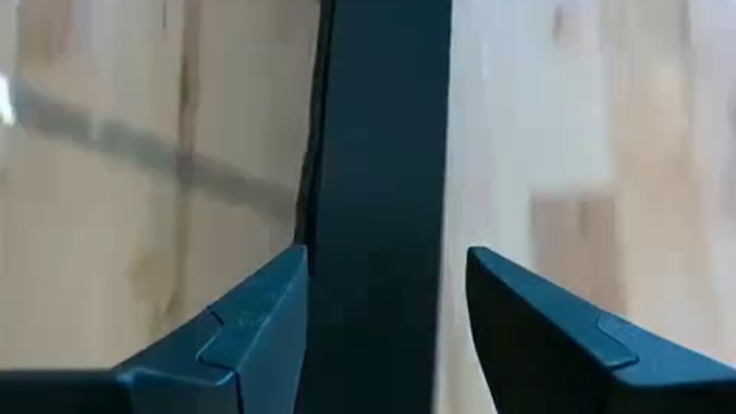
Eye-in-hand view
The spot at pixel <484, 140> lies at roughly 250 mm from the camera.
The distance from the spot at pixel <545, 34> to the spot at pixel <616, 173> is 79 mm.
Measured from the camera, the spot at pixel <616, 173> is 251 mm away.
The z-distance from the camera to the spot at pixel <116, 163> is 241 mm.
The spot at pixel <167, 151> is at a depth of 243 mm.
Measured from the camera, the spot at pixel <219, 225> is 240 mm away.
